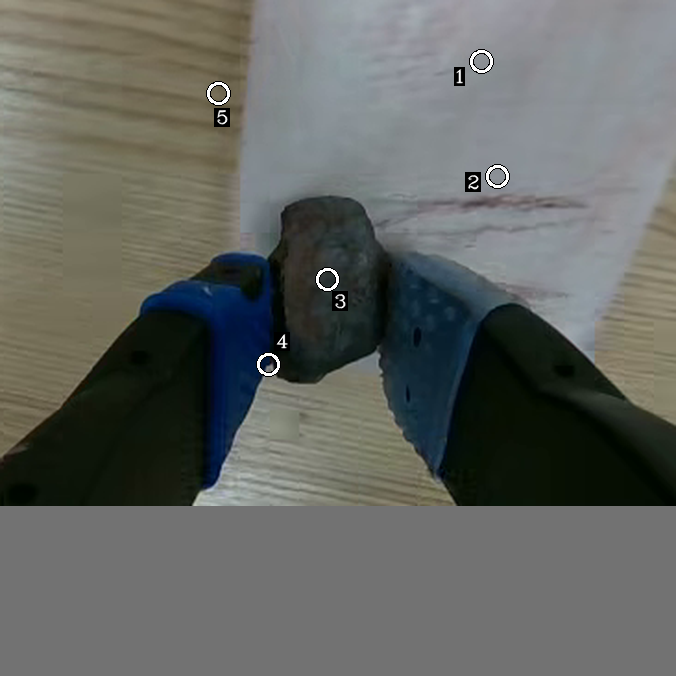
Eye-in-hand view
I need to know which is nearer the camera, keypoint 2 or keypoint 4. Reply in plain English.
Keypoint 2, by the look of it.
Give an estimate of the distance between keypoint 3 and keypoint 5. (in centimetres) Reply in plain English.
Looks like 3.6 centimeters.
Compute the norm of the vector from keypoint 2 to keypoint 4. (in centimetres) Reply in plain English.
Looks like 6.1 centimeters.
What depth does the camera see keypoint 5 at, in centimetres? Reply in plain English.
It's roughly 11.9 centimeters from the lens.
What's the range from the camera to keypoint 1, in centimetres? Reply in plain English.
It's about 10.7 centimeters away.
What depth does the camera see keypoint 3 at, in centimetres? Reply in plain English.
The depth is 12.7 centimeters.
